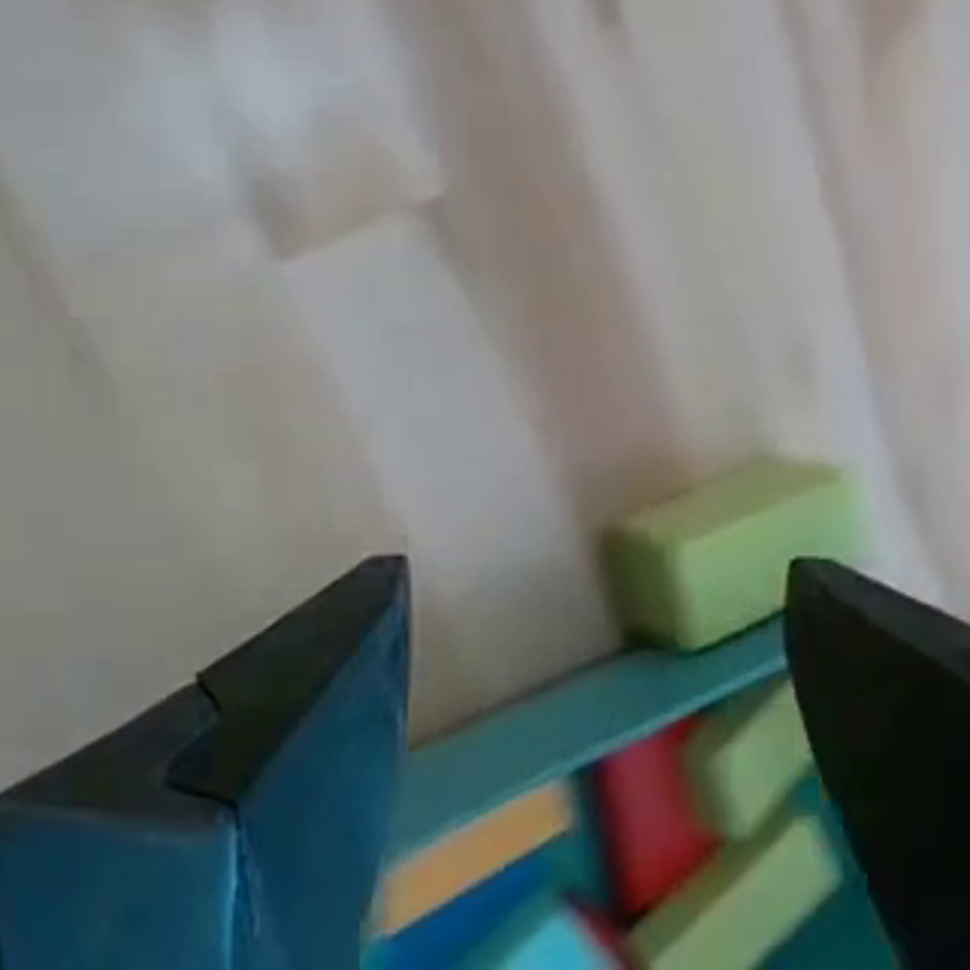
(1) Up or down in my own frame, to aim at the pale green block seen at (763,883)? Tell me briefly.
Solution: The gripper should go down.
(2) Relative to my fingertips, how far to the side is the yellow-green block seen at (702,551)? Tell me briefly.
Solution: 3.6 cm to the right, approximately.
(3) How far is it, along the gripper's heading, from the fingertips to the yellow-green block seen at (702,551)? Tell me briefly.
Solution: 12.5 cm in the pointing direction.
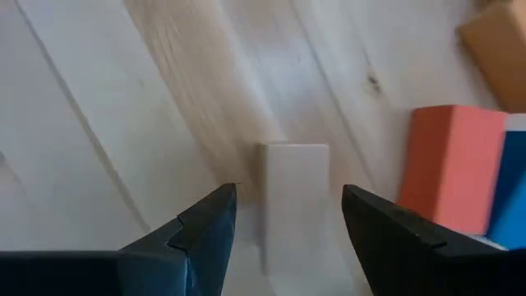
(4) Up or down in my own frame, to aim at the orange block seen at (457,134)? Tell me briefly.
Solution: The gripper should go up.
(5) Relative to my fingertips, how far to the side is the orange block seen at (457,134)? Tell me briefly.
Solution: 8.0 cm to the right, approximately.
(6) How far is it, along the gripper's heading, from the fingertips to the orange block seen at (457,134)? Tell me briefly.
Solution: 2.4 cm in the pointing direction.
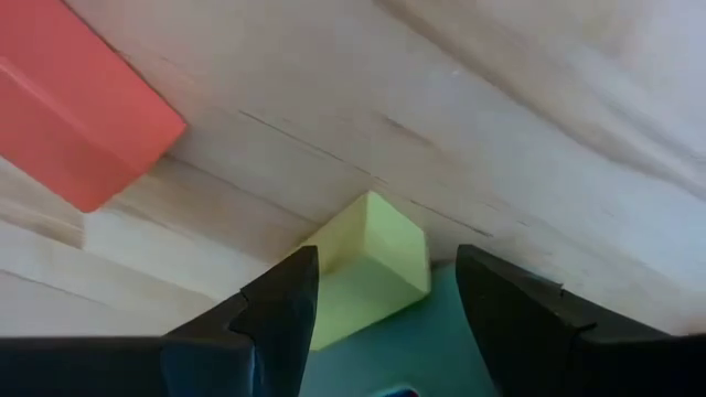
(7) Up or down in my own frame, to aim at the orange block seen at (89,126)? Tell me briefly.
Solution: The gripper should go up.
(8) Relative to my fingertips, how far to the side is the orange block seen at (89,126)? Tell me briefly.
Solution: 7.8 cm to the left, approximately.
